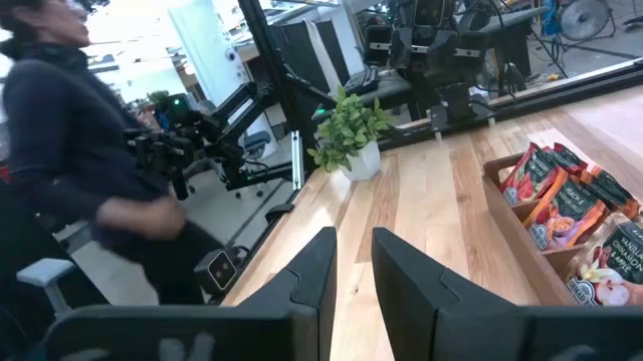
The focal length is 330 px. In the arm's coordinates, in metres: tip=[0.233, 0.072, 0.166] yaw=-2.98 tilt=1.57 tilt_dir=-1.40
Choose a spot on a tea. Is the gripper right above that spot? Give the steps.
Tea: at (563, 210)
Going straight down, the gripper lands: below the image
Offset right in the image ≈ 0.167 m
Offset up in the image ≈ 0.161 m
Image right, in the arm's axes = (cos(yaw), sin(yaw)) = (cos(-2.98), sin(-2.98)) = (-0.987, -0.161)
Image up, in the arm's axes = (-sin(yaw), cos(yaw)) = (0.161, -0.987)
Move = offset right × image right + offset up × image up = 0.167 × (-0.987, -0.161) + 0.161 × (0.161, -0.987) = (-0.139, -0.186) m
Goal = tip + move = (0.233, 0.072) + (-0.139, -0.186) = (0.094, -0.114) m
Distance to move = √((-0.139)² + (-0.186)²) = 0.232 m
Lined up (within 0.02 m)? 0.232 ≥ 0.02, so no
